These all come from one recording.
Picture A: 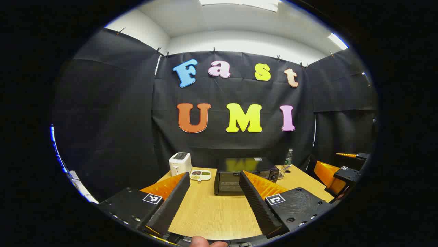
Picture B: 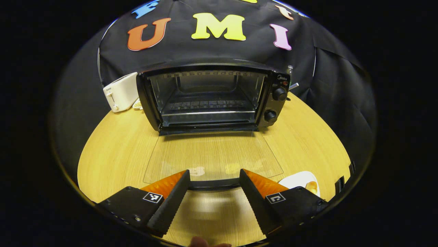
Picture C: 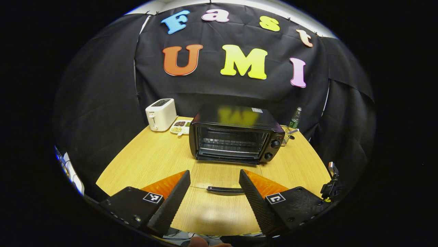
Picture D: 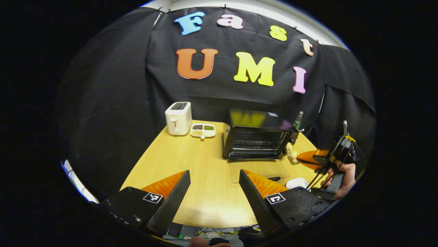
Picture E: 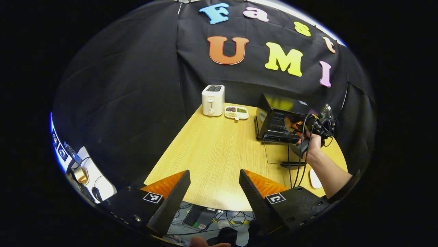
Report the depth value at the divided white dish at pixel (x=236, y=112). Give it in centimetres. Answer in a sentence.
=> The estimated depth of the divided white dish at pixel (x=236, y=112) from the camera is 67.2 cm.
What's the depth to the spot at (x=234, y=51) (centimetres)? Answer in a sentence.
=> Looking through the camera, the spot at (x=234, y=51) is about 59.4 cm away.
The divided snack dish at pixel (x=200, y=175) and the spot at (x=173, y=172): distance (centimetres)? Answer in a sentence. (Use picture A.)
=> The distance from the divided snack dish at pixel (x=200, y=175) to the spot at (x=173, y=172) is 19.1 cm.
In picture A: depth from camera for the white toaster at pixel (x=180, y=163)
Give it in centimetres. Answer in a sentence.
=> Looking through the camera, the white toaster at pixel (x=180, y=163) is about 62.4 cm away.
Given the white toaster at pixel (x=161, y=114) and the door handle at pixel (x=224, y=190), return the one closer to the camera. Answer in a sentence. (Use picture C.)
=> Looking at the white toaster at pixel (x=161, y=114) and the door handle at pixel (x=224, y=190), what sits nearer the lens is the door handle.
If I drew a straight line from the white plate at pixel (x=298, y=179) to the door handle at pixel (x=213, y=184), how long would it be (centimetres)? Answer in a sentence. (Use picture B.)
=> Measured in 3D, the distance from the white plate at pixel (x=298, y=179) to the door handle at pixel (x=213, y=184) is 18.4 cm.
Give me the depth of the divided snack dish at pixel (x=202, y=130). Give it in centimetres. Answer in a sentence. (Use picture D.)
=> The distance from the camera to the divided snack dish at pixel (x=202, y=130) is 65.4 cm.
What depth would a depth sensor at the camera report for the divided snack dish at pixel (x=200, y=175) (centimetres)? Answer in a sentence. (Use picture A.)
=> The divided snack dish at pixel (x=200, y=175) sits 70.6 cm from the camera.
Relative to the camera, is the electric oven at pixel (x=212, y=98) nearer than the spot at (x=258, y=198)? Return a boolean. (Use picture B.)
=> False
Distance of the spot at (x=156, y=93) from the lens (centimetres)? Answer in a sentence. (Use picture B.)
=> The camera sees the spot at (x=156, y=93) at a depth of 20.5 cm.
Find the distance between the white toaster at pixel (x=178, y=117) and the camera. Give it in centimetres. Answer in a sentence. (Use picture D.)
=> The camera is separated from the white toaster at pixel (x=178, y=117) by 52.9 cm.
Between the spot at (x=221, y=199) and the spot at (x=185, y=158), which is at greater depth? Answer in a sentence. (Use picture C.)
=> Checking the spot at (x=221, y=199) against the spot at (x=185, y=158), the farther from the camera turns out to be the spot at (x=185, y=158).
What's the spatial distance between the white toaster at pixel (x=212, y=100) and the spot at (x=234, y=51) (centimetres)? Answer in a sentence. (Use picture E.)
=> From the white toaster at pixel (x=212, y=100) to the spot at (x=234, y=51) it is 48.2 cm.
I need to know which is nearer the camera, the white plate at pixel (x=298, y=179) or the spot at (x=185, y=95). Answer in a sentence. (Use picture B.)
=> Of the white plate at pixel (x=298, y=179) and the spot at (x=185, y=95), the shallower in depth is the white plate at pixel (x=298, y=179).
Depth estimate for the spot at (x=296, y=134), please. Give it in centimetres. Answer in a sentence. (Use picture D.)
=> The spot at (x=296, y=134) has a depth from the camera of 38.8 cm.
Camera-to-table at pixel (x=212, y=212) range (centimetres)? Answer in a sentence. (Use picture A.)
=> From the look of it, the table at pixel (x=212, y=212) is 35.7 cm from the camera.
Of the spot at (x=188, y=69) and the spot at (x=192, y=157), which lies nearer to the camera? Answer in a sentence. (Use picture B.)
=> Comparing the spot at (x=188, y=69) with the spot at (x=192, y=157), the nearer to the camera is the spot at (x=188, y=69).
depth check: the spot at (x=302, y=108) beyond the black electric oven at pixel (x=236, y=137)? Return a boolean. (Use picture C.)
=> True
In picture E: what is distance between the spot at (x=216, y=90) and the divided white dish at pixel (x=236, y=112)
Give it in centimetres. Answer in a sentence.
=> The real-world distance between the spot at (x=216, y=90) and the divided white dish at pixel (x=236, y=112) is approximately 19.9 cm.
